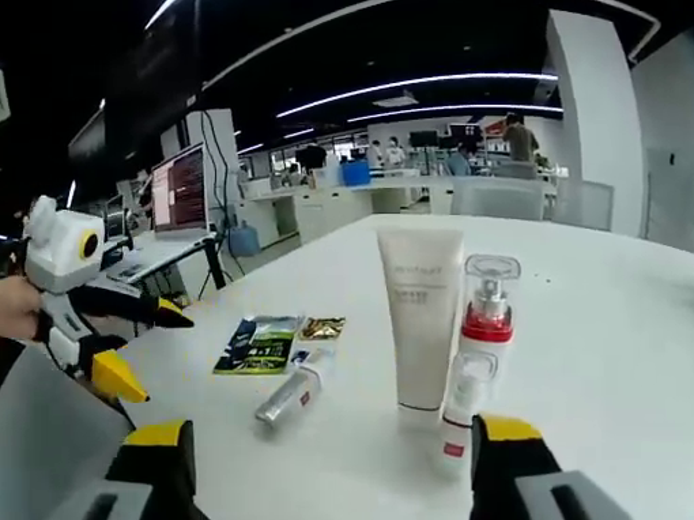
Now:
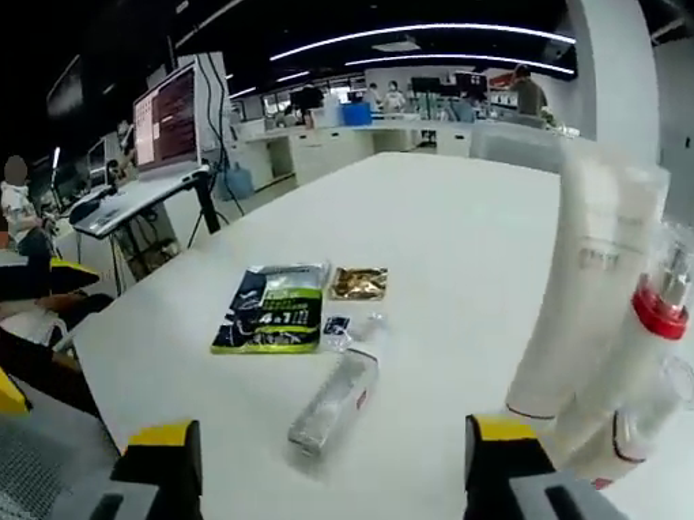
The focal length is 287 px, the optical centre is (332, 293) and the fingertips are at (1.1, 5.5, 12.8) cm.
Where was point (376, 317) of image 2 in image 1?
[323, 348]
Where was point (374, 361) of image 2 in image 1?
[316, 374]
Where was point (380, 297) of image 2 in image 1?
[335, 337]
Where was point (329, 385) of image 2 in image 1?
[284, 387]
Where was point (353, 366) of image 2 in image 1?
[299, 377]
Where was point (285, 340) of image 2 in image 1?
[264, 366]
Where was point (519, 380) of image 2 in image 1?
[399, 384]
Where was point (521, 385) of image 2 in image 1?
[401, 386]
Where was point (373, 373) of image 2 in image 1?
[315, 382]
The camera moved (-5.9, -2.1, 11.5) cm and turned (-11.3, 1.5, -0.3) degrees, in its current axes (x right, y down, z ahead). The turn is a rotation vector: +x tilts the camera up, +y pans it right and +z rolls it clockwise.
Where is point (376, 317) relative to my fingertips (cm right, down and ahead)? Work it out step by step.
Same point in image 1: (323, 348)
Lens distortion: small
Corrected for the turn = (323, 348) rotated by (11.3, -1.5, 0.3) degrees = (316, 291)
Disparity in x = 316 - 376 = -60 px
Pixels from centre = 316 - 332 = -16 px
Depth = (focal length * move right - pixels from centre * move ahead) / disparity = (287 * (-5.9) - (-16) * 11.5) / (-60) = (-1693.3 - (-184)) / (-60) = -1509.3 / (-60) = 25.2 cm
Right of the camera = (x - centre x) * depth / focal length = (376 - 332) * 25.2 / 287 = 3.9 cm
Down from the camera = (y - centre y) * depth / focal length = (317 - 293) * 25.2 / 287 = 2.1 cm
From the fingertips = (right, down, depth) - fingertips = (3.9, 2.1, 25.2) - (1.1, 5.5, 12.8) = (2.8, -3.4, 12.4) cm
Between the fingers? no
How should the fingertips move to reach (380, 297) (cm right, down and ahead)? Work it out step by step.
Same point in image 1: (335, 337)
Lens distortion: small
Corrected for the turn = (335, 337) rotated by (11.3, -1.5, 0.3) degrees = (327, 280)
Disparity in x = 327 - 380 = -53 px
Pixels from centre = 327 - 332 = -5 px
Depth = (focal length * move right - pixels from centre * move ahead) / disparity = (287 * (-5.9) - (-5) * 11.5) / (-53) = (-1693.3 - (-57.5)) / (-53) = -1635.8 / (-53) = 30.9 cm
Right of the camera = (x - centre x) * depth / focal length = (380 - 332) * 30.9 / 287 = 5.2 cm
Down from the camera = (y - centre y) * depth / focal length = (297 - 293) * 30.9 / 287 = 0.4 cm
From the fingertips = (right, down, depth) - fingertips = (5.2, 0.4, 30.9) - (1.1, 5.5, 12.8) = (4.1, -5.1, 18.1) cm
Between the fingers? no
